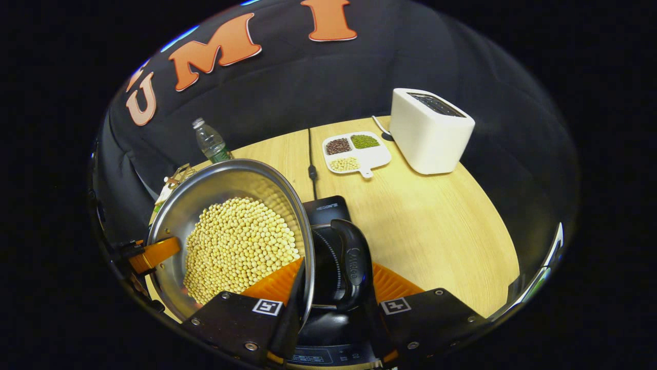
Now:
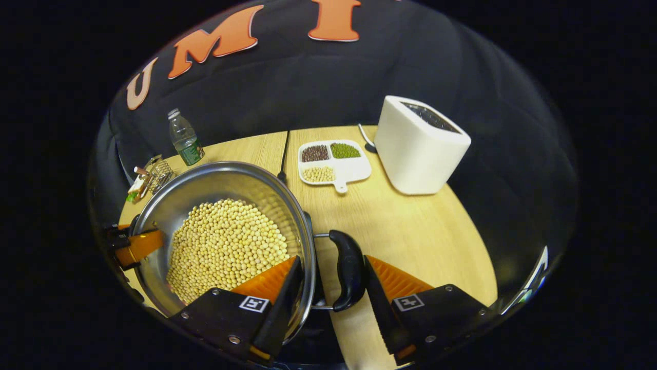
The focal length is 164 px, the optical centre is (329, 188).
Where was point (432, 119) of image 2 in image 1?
[439, 106]
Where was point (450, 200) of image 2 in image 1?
[466, 177]
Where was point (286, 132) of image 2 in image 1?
[307, 130]
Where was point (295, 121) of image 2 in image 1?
[313, 119]
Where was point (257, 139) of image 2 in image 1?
[280, 139]
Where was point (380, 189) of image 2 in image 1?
[401, 172]
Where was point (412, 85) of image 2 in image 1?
[415, 75]
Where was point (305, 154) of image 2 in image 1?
[328, 148]
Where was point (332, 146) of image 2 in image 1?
[352, 138]
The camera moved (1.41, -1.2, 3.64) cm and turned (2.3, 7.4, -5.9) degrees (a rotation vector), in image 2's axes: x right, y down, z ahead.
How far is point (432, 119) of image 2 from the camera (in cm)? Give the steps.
Same point in image 1: (439, 106)
Lens distortion: too large to triangulate
Depth by eye ≈ 25.1 cm
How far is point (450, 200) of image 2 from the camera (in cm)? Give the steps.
Same point in image 1: (466, 177)
Lens distortion: too large to triangulate
Depth by eye ≈ 28.4 cm
